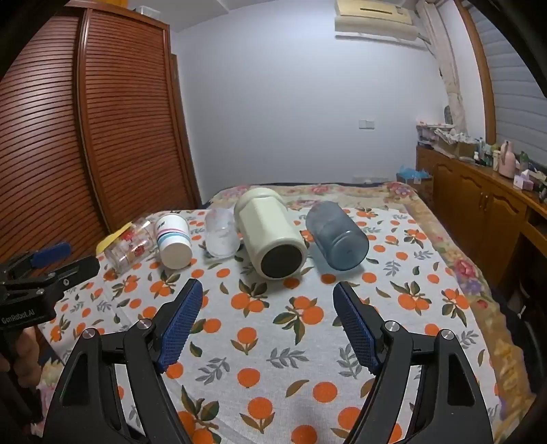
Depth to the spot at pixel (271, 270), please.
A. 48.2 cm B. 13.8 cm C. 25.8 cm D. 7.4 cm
C. 25.8 cm
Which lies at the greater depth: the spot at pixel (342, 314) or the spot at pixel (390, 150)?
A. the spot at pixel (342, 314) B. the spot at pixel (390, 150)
B. the spot at pixel (390, 150)
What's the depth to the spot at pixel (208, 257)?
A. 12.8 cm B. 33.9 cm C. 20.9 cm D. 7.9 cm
B. 33.9 cm
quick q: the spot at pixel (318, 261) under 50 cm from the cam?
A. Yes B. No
A. Yes
